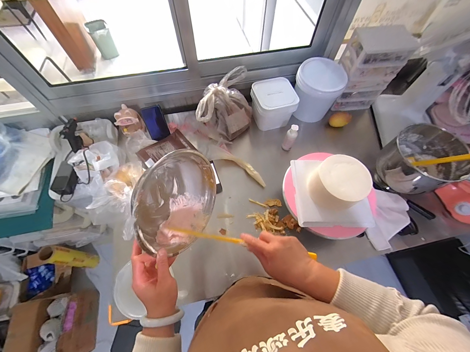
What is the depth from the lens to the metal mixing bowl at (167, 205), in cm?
46.3
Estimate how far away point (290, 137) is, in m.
0.820
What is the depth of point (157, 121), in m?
0.811
